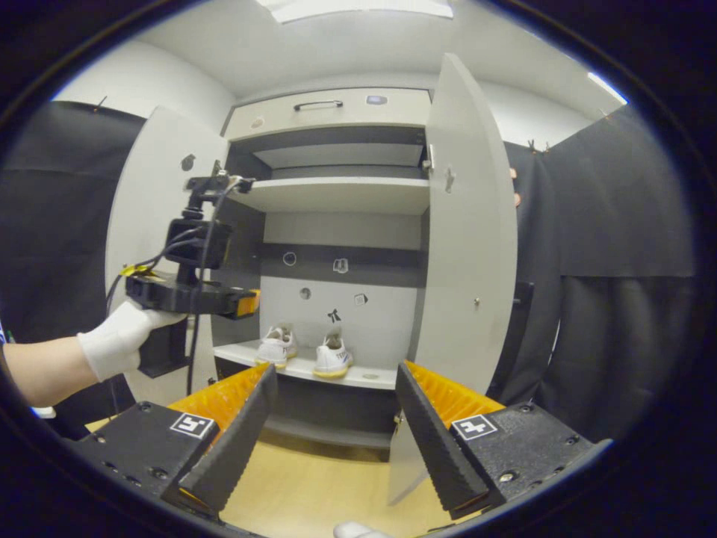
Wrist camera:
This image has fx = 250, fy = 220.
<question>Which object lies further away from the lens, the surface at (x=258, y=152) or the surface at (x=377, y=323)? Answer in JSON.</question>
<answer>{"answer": "surface at (x=377, y=323)"}</answer>
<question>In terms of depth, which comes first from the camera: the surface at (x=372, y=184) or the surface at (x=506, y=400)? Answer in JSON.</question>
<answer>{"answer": "surface at (x=372, y=184)"}</answer>
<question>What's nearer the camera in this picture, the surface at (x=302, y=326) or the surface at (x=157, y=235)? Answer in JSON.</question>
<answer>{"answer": "surface at (x=157, y=235)"}</answer>
